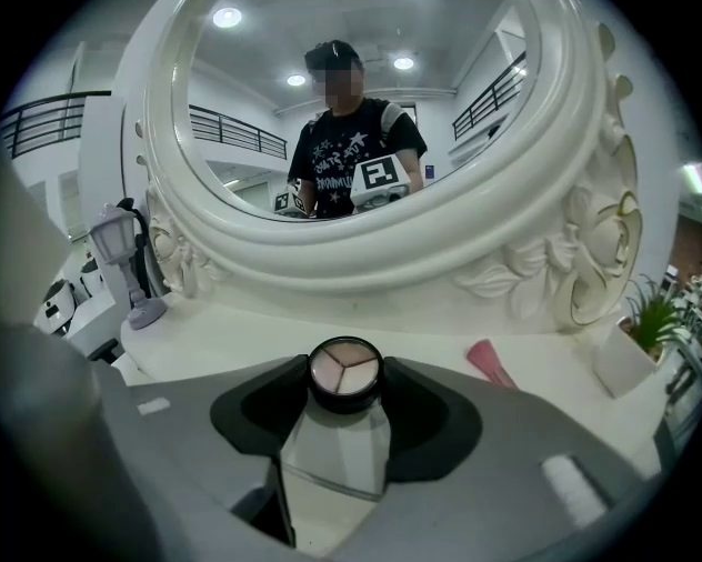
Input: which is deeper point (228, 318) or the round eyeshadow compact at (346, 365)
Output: Point (228, 318)
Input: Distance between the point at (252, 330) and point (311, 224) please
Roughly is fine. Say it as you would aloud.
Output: Five inches
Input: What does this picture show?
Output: A gripper holds a small round makeup compact over a white dressing table with an ornate mirror, in which a person in a black T-shirt is reflected.
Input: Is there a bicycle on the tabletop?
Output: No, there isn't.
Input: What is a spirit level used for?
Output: It is used to check whether a surface is perfectly horizontal or vertical.
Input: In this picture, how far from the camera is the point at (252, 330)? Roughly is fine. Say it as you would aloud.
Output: Six inches
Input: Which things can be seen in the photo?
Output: There is an ornate mirror, a round compact, a pink item that looks like a makeup brush, a lantern-shaped lamp, a potted plant and a gripper.
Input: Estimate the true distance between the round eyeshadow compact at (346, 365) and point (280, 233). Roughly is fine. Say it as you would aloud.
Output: Four inches
